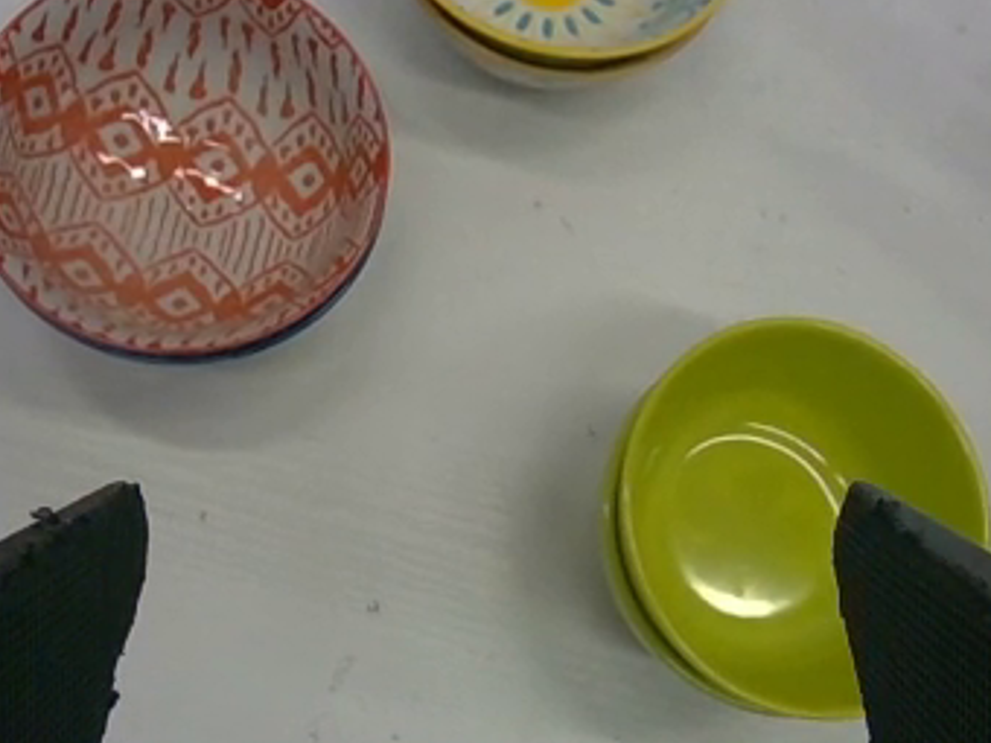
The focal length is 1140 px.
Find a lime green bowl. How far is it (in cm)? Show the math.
Location: (791, 499)
Endpoints: (671, 659), (903, 360)
Span in pixels = √((903 − 671)² + (659 − 360)²) = 378 px
Physical span ≈ 11.3 cm
Depth = focal length × physical span / span in pixels = 1140 × 11.3 / 378 = 34.1 cm
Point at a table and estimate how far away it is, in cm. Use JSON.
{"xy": [479, 543], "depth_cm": 37.9}
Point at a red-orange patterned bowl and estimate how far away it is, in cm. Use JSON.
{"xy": [173, 150], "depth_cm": 36.6}
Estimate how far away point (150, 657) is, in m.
0.35
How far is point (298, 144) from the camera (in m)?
0.37
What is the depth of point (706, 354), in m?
0.33
